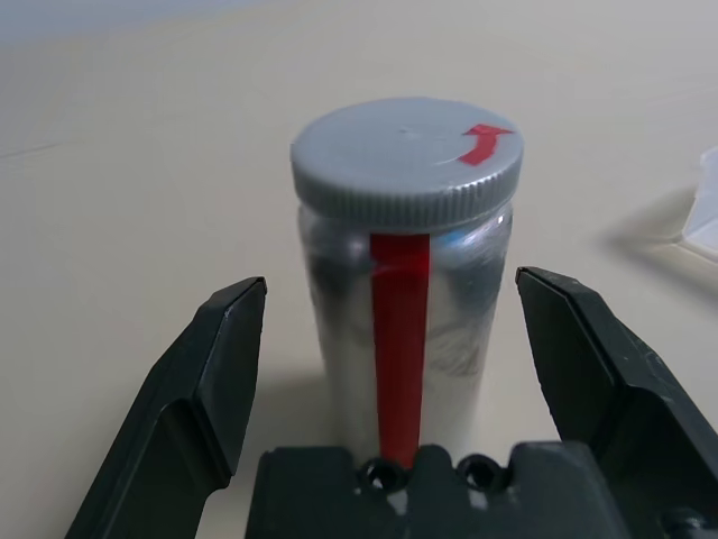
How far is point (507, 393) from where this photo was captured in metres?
0.168

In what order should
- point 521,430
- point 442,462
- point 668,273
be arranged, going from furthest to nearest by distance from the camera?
1. point 668,273
2. point 521,430
3. point 442,462

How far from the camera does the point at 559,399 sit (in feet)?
0.318

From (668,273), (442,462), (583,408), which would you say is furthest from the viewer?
(668,273)

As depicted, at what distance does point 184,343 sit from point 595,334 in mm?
80

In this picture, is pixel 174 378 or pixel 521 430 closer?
pixel 174 378

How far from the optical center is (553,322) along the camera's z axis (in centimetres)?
10.1

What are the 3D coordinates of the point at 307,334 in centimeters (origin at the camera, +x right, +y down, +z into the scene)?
(-2.2, 2.7, 19.5)

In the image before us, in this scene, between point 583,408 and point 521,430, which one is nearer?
point 583,408

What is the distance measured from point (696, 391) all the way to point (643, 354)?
11.9 centimetres

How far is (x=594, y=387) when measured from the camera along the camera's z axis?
0.272 ft

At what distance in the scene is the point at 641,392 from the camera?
73 millimetres

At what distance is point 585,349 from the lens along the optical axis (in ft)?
0.284

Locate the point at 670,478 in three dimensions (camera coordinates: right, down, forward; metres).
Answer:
(0.049, 0.033, 0.069)

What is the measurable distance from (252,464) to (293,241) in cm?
12.4

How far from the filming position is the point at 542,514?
0.184 feet

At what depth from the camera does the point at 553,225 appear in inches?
9.88

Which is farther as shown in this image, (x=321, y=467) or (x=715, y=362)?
(x=715, y=362)

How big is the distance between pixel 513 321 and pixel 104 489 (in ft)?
0.558

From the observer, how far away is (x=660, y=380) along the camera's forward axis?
0.074 meters

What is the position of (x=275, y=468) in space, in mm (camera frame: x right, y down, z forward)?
(-12, 28, 62)

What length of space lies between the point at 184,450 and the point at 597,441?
75mm
